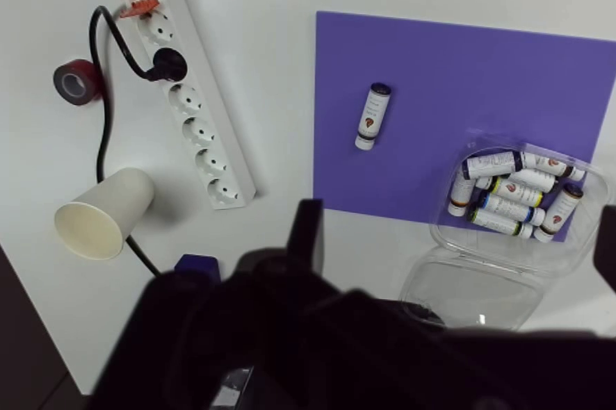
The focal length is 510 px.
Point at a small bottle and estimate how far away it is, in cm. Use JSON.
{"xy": [371, 117], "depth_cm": 58.0}
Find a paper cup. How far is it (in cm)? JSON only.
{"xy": [122, 202], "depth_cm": 63.4}
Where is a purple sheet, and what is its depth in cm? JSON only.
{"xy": [406, 62], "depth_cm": 56.7}
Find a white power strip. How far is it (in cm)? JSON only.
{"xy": [197, 84], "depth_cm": 57.8}
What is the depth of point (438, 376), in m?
0.07
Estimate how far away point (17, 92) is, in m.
0.66
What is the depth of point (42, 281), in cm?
83.3
